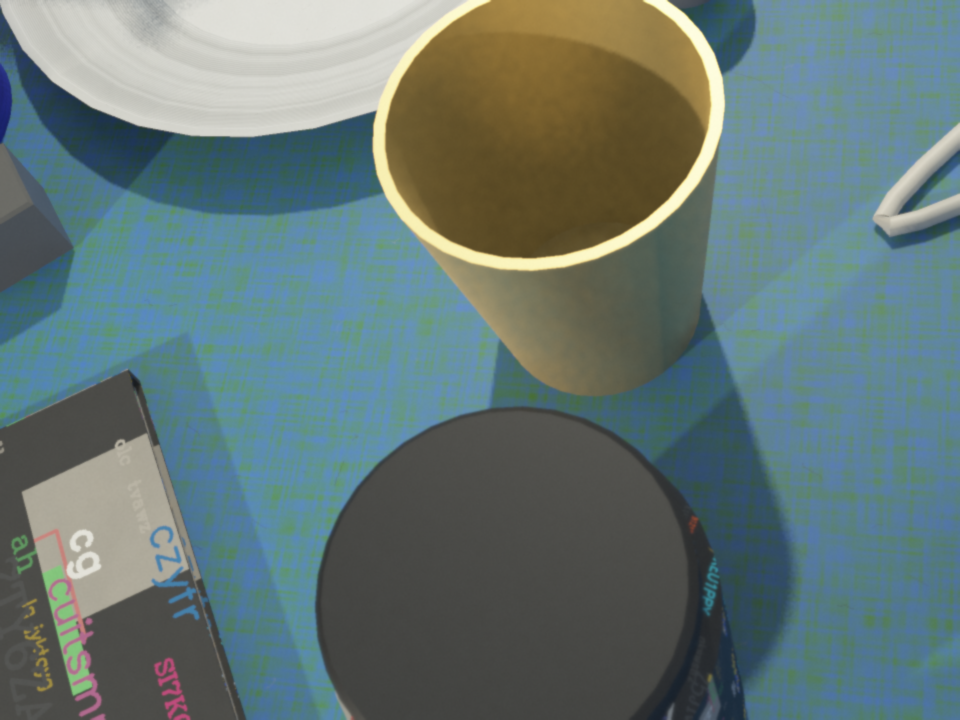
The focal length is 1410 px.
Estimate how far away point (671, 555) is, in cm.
28.3
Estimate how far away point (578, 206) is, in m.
0.458
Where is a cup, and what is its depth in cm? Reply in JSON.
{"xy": [562, 177], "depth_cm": 44.6}
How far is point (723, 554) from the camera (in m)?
0.412
